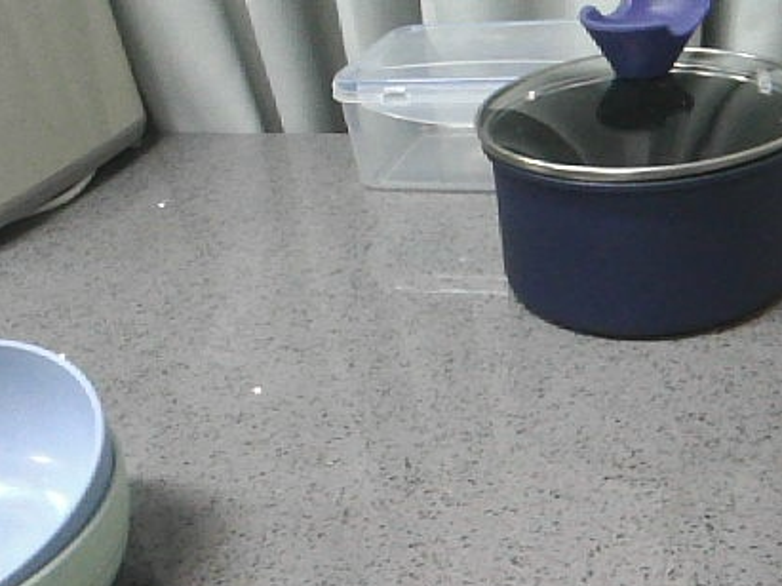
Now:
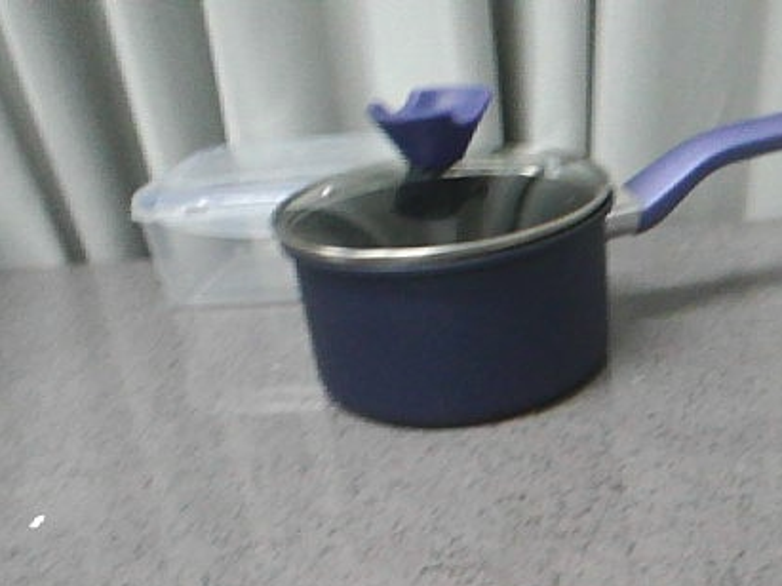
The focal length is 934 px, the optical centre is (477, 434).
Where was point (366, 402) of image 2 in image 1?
[553, 309]
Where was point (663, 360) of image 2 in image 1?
out of view
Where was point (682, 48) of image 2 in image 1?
out of view
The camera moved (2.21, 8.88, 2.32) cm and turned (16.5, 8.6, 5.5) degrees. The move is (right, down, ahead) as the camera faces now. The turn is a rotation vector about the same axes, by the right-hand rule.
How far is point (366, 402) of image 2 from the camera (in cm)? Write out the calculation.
Match in image 1: (553, 309)
Lens distortion: small
With the camera's turn undone = (553, 309) rotated by (-16.5, -8.6, -5.5) degrees = (412, 580)
Parallax in y = 580 − 402 = 178 px
Pixels from centre = 580 − 434 = 146 px
Depth = (focal length × move down − pixels from centre × move ahead) ÷ parallax = (934 × 8.88 − 146 × 2.32) ÷ 178 = (8293.92 − 338.72) ÷ 178 = 7955.2 ÷ 178 = 44.7 cm
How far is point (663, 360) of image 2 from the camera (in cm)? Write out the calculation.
Match in image 1: out of view, so can't triangulate
Depth by eye ≈ 48.3 cm
